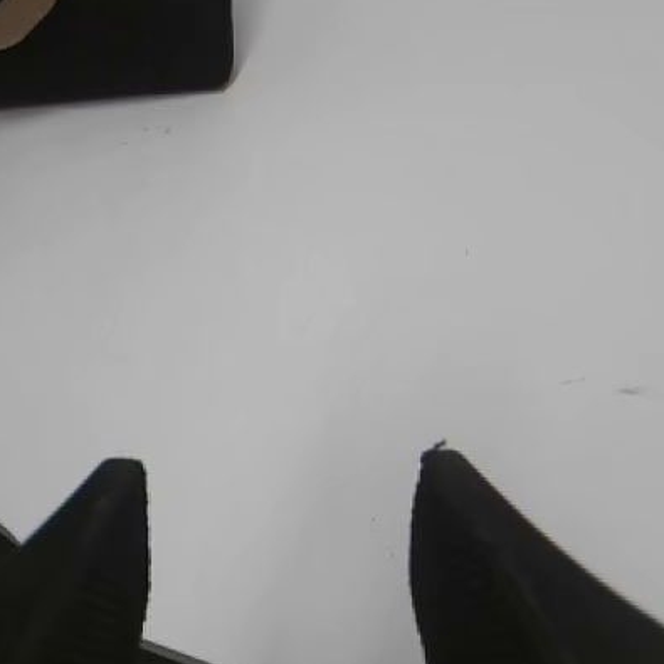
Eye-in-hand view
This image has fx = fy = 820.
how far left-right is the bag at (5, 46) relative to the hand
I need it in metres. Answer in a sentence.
Measured left/right from the fingertips, the bag at (5, 46) sits 0.132 metres to the left.

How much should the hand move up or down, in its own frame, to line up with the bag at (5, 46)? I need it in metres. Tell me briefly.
The gripper should go 0.040 metres up.

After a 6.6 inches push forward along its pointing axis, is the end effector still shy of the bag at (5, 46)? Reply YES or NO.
YES

